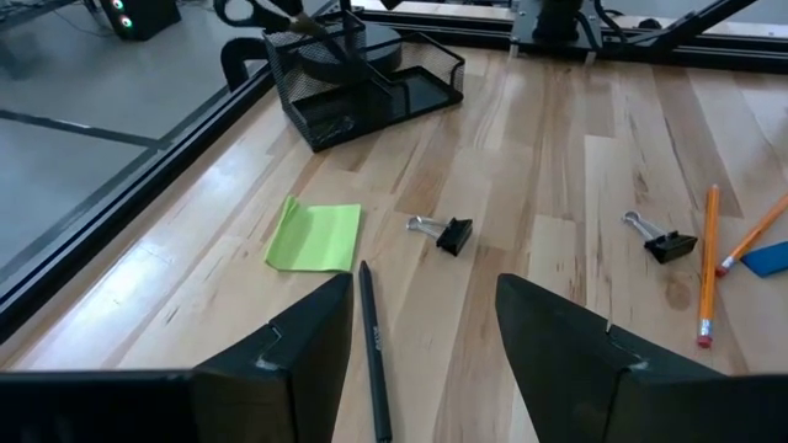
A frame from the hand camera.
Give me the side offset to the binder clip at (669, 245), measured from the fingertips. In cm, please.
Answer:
right by 21 centimeters
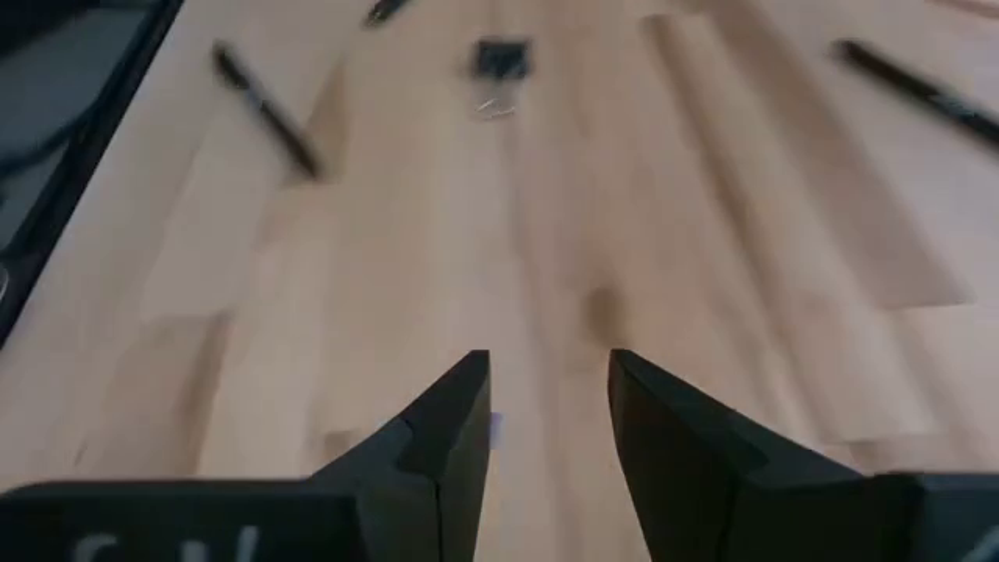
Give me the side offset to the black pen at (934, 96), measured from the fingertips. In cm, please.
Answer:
right by 22 centimeters
